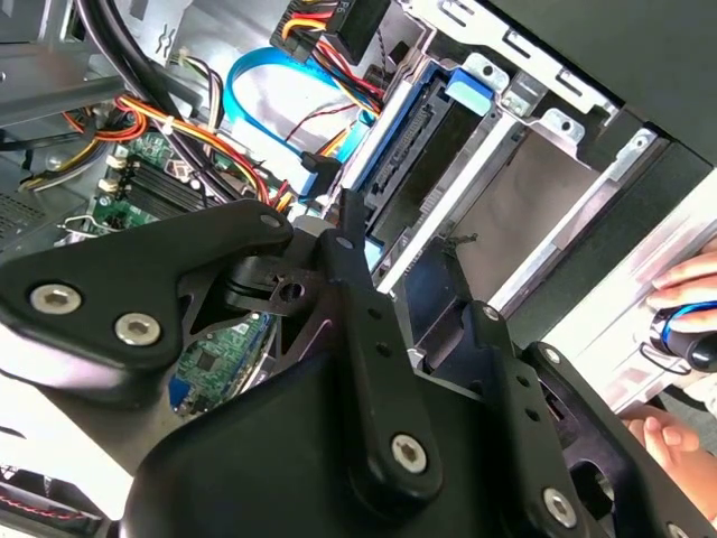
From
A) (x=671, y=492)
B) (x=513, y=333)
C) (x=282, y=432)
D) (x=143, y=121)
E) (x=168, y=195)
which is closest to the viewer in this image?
(x=282, y=432)

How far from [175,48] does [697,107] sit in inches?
9.94

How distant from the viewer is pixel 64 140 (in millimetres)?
305

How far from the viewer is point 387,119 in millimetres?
176

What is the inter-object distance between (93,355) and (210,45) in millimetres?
298

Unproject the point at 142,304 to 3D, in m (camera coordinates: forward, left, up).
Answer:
(0.070, 0.034, -0.006)

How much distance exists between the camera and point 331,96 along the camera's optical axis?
1.019ft

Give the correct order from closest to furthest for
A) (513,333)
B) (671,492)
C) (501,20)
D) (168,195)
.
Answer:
1. (671,492)
2. (501,20)
3. (513,333)
4. (168,195)

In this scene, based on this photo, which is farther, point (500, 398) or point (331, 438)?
point (500, 398)

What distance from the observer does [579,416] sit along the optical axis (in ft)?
0.346

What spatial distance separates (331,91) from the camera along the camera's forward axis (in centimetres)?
30.8

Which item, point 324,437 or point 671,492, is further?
point 671,492

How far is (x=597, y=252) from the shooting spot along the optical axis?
167 millimetres

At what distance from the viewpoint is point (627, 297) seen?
0.373 metres

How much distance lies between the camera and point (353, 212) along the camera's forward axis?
0.133 meters

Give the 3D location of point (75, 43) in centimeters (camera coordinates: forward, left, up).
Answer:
(22.2, 14.2, 11.3)

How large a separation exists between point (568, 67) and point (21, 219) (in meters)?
0.339

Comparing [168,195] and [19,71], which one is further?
[168,195]

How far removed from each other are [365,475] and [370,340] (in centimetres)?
2.7

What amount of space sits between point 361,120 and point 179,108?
0.151 meters

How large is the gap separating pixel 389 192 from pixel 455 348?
84 mm

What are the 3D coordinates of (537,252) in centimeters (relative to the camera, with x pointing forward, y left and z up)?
(17.7, -7.2, 0.5)

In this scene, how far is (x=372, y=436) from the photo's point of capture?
6.4 centimetres
